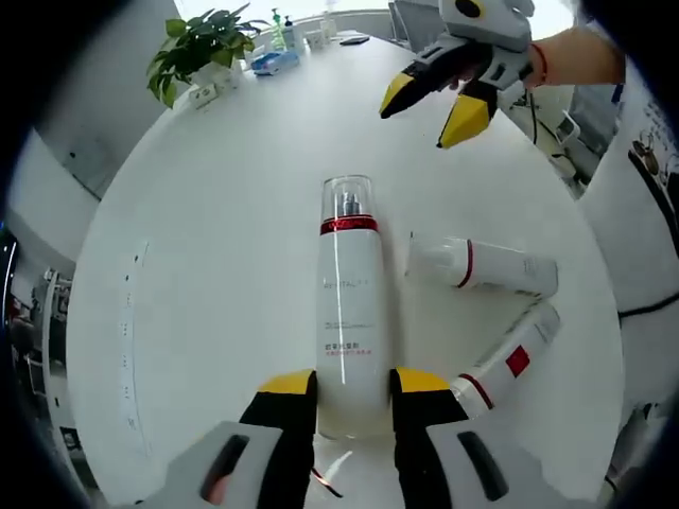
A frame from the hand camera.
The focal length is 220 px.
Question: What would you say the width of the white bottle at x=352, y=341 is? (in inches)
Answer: Something like 1.4 inches.

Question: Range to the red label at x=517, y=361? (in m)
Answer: Looks like 0.095 meters.

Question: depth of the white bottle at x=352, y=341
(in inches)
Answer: It's about 4.2 inches away.

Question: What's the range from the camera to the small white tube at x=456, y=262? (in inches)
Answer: It's roughly 5.1 inches from the lens.

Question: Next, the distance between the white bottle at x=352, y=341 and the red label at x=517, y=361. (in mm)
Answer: ~99 millimeters

